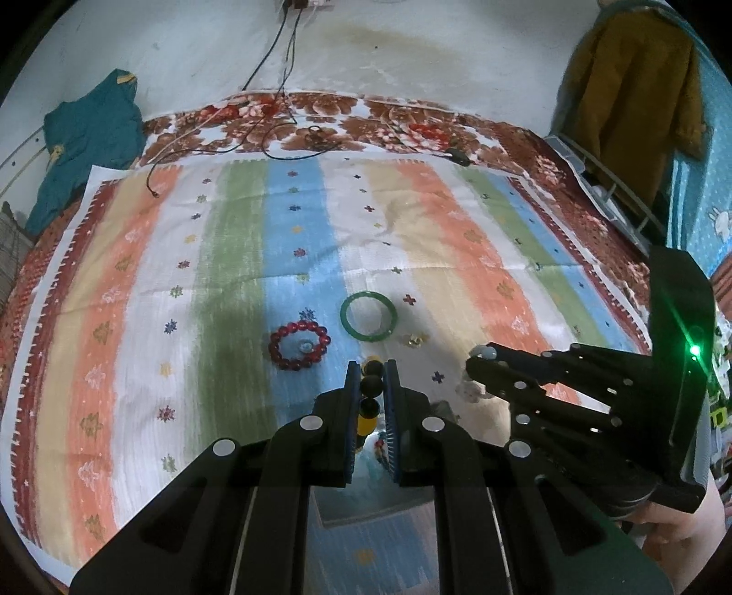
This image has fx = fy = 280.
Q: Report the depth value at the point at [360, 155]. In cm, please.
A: 65.8cm
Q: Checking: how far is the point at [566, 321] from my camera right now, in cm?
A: 44.3cm
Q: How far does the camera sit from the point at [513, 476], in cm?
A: 5.5cm
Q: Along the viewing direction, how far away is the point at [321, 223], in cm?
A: 46.9cm
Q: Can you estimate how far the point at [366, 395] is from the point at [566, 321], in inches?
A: 19.6in
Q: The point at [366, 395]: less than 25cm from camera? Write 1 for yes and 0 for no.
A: 1
